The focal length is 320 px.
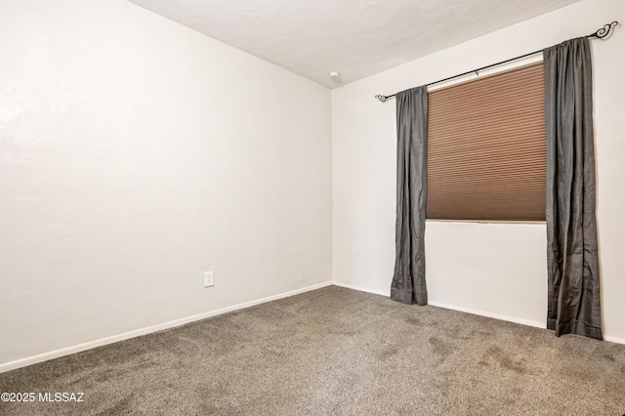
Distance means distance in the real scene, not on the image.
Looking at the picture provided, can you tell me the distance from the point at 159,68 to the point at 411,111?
222 cm

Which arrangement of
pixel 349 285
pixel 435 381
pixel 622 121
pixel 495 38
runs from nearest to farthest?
1. pixel 435 381
2. pixel 622 121
3. pixel 495 38
4. pixel 349 285

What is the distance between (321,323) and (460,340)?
3.29ft

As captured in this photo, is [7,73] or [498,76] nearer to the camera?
[7,73]

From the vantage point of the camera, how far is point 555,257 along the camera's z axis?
2.30 meters

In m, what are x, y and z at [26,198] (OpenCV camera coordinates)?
(-1.69, -0.05, 1.89)

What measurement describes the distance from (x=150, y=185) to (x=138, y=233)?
0.37 meters

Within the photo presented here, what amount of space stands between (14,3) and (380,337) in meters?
3.06

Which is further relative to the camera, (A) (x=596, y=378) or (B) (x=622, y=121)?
(B) (x=622, y=121)

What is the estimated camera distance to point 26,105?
1881 mm

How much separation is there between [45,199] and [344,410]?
208cm

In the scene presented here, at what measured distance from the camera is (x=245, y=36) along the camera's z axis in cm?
271

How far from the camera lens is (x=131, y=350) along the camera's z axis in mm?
2072

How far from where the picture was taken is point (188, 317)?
2.58 metres

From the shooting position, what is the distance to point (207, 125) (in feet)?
8.93

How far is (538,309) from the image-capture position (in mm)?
2434

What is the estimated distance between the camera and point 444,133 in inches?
116

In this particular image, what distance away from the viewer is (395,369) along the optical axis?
180 cm

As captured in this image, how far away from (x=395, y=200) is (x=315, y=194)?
35.8 inches

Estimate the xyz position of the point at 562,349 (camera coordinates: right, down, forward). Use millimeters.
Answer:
(1600, 905, 2047)

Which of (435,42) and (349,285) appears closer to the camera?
(435,42)

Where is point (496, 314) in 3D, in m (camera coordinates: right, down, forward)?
(1.52, 0.88, 2.63)

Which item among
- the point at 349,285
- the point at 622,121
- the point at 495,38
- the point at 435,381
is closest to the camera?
the point at 435,381
